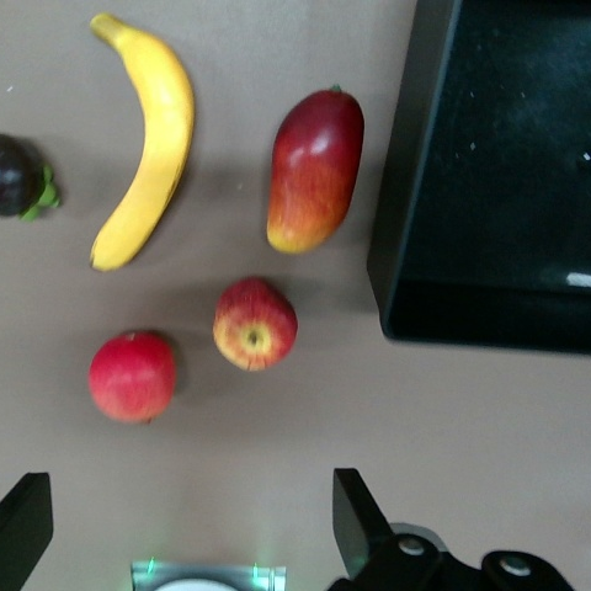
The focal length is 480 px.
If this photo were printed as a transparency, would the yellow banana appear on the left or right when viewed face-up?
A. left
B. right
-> A
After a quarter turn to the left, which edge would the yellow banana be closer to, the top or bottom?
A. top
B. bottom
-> B
